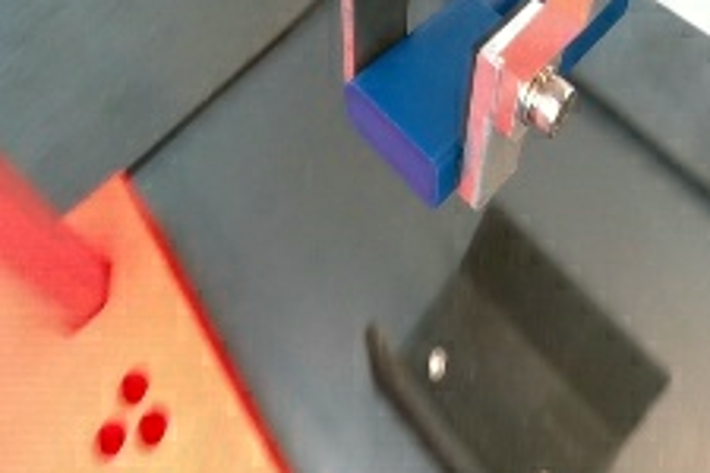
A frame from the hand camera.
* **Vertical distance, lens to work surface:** 29 centimeters.
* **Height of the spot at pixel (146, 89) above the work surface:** 3 centimeters.
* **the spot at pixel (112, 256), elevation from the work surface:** 5 centimeters.
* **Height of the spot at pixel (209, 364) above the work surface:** 5 centimeters.
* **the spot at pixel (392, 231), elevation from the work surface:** 0 centimeters.
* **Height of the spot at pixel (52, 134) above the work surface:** 4 centimeters.
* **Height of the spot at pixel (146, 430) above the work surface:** 5 centimeters.
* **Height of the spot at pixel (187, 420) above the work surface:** 5 centimeters.
